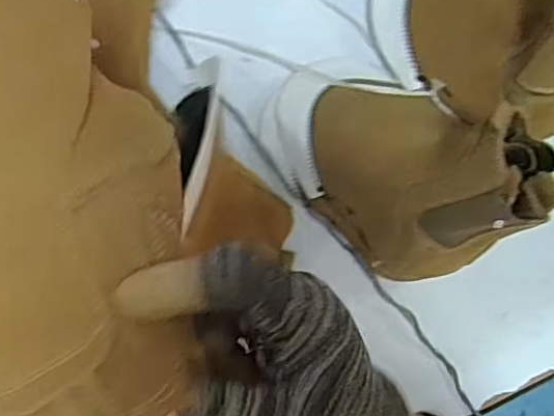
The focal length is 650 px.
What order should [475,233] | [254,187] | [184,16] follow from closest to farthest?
[475,233], [254,187], [184,16]

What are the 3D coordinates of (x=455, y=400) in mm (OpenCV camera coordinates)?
(176, 192, 636)

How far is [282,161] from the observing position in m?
0.66

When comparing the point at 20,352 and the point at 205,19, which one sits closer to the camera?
the point at 20,352

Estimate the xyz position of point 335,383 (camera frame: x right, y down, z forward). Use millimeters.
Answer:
(23, 69, 249)

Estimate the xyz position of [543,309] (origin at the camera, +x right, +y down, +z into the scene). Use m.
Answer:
(0.265, 0.104, 0.663)

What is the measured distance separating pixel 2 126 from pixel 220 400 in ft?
0.42

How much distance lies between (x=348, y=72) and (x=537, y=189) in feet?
0.80

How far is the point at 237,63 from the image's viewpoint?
2.277 ft

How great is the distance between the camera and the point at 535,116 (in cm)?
61.4

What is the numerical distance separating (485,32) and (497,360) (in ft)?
1.06

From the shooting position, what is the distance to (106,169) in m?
0.28

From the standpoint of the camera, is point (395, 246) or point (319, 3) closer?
point (395, 246)

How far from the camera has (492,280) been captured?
66.1 cm

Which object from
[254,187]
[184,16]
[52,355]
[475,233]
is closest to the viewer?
[52,355]

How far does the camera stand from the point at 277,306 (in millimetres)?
239

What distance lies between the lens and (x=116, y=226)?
0.26 metres

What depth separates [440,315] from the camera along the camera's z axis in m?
0.65

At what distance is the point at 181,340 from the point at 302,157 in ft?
1.38

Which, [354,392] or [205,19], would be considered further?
[205,19]

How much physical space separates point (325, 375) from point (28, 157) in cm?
14.1

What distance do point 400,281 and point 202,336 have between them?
1.373 ft

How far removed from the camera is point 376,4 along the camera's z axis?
28.10 inches
